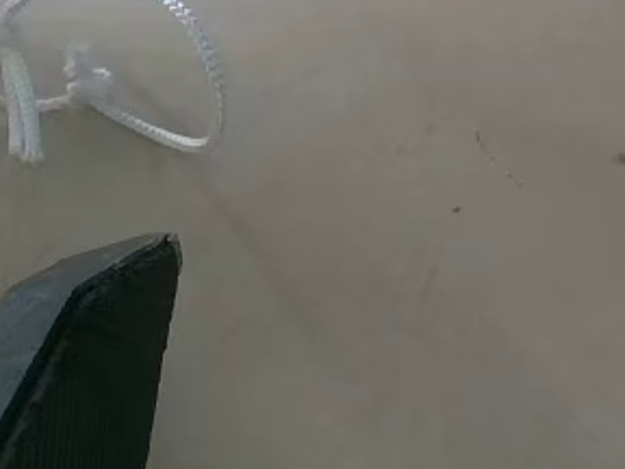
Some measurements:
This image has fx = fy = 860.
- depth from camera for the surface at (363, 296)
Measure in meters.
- About 0.185 meters.
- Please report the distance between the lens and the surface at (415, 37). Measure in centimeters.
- About 25.8 centimeters.
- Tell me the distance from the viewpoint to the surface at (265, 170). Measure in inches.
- About 8.2 inches.
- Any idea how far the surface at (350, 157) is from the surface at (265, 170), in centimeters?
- About 2.2 centimeters.
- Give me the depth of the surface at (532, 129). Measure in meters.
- About 0.232 meters.
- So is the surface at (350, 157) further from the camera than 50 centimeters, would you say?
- No.
